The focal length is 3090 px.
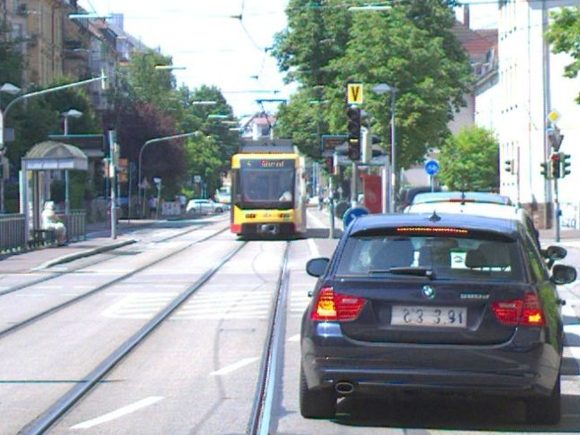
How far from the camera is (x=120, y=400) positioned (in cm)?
2306

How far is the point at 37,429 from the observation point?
2009 cm

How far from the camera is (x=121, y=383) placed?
25.2 metres

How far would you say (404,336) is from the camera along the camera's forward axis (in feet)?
65.9

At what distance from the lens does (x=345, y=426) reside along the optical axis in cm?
2013

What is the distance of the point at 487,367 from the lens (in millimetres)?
19909

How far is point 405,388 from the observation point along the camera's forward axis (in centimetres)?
2010

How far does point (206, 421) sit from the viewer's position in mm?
20815
